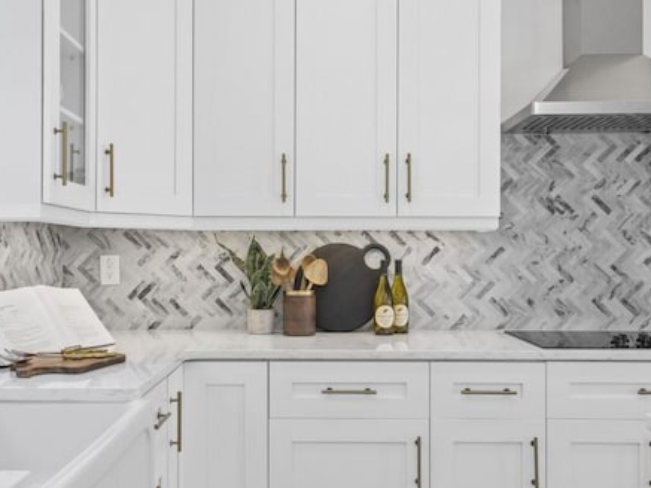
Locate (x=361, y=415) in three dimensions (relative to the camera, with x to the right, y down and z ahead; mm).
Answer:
(117, 567, 2434)

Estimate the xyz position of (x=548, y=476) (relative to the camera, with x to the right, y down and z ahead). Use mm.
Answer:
(728, 761, 2434)

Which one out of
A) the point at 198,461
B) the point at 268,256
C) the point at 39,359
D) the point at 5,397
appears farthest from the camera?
the point at 268,256

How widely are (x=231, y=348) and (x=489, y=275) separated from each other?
118cm

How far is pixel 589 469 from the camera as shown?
244 cm

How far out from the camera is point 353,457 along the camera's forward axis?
244 centimetres

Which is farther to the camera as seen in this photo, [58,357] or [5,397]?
[58,357]

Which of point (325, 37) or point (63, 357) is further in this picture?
point (325, 37)

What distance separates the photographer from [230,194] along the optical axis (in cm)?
274

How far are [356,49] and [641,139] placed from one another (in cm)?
126

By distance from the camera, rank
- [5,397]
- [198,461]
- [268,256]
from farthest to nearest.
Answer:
[268,256] → [198,461] → [5,397]

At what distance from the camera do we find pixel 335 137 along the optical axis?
8.97 feet

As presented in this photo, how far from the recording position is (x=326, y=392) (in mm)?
2424

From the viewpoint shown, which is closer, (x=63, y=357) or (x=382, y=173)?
(x=63, y=357)

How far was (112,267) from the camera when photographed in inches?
119

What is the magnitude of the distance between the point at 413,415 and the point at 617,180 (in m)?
1.39

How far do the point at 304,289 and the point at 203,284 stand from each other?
0.47 meters

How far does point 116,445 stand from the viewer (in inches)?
44.7

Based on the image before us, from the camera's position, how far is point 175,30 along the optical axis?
2683 millimetres

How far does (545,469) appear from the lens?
2.43 m

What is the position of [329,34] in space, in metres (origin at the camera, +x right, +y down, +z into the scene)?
(0.02, -0.77, 2.73)

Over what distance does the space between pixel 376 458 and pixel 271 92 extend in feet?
4.45

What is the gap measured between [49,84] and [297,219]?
1.03 meters
